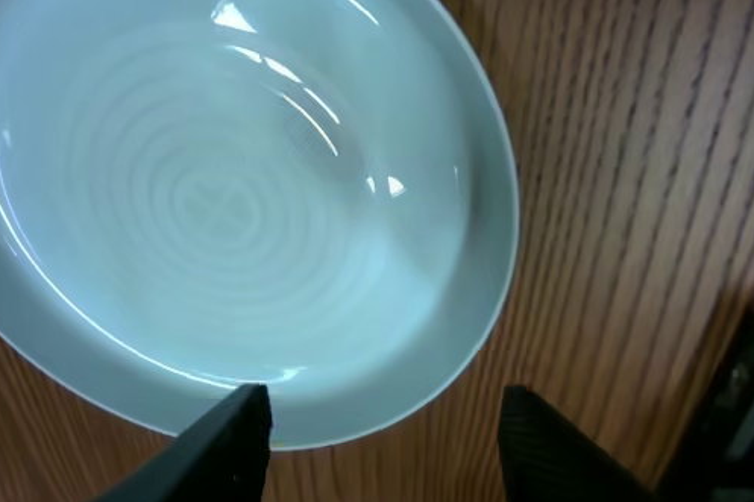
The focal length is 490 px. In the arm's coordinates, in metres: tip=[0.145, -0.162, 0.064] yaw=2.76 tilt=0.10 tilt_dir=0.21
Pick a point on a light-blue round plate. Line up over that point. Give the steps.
Light-blue round plate: pixel (216, 190)
Where the gripper would land: (396, 239)
Offset right in the image: about -0.057 m
Offset up in the image: about 0.014 m
Image right, in the arm's axes = (cos(yaw), sin(yaw)) = (cos(2.76), sin(2.76)) = (-0.928, 0.372)
Image up, in the arm's axes = (-sin(yaw), cos(yaw)) = (-0.372, -0.928)
Move = offset right * image right + offset up * image up = -0.057 * (-0.928, 0.372) + 0.014 * (-0.372, -0.928) = (0.048, -0.034) m
New position = tip + move = (0.145, -0.162) + (0.048, -0.034) = (0.193, -0.196) m
Distance to move = sqrt(0.048^2 + (-0.034)^2) = 0.059 m
Lined up already (within 0.02 m)? 0.059 >= 0.02, so no
